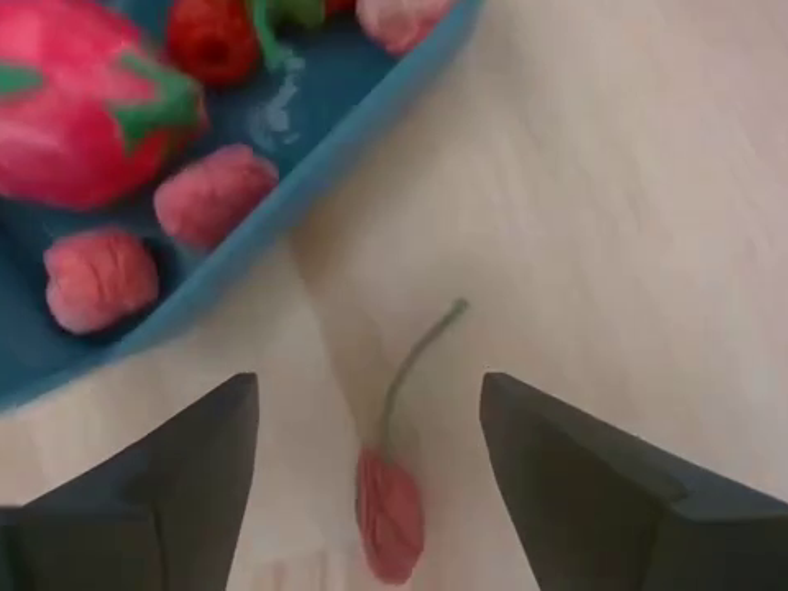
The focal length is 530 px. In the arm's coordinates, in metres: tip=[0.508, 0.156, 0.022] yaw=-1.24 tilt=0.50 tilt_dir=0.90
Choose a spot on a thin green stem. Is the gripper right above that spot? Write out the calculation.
Thin green stem: pixel (391, 396)
Where the gripper would land: (398, 379)
Gap right in the image ~ -0.002 m
Gap up in the image ~ -0.003 m
Image right, in the arm's axes = (cos(yaw), sin(yaw)) = (cos(-1.24), sin(-1.24)) = (0.325, -0.946)
Image up, in the arm's axes = (-sin(yaw), cos(yaw)) = (0.946, 0.325)
Move = gap right * image right + gap up * image up = -0.002 * (0.325, -0.946) + (-0.003) * (0.946, 0.325) = (-0.003, 0.001) m
Goal = tip + move = (0.508, 0.156) + (-0.003, 0.001) = (0.505, 0.157) m
Distance to move = sqrt((-0.003)**2 + 0.001**2) = 0.003 m
Lined up (within 0.02 m)? 0.003 < 0.02, so yes
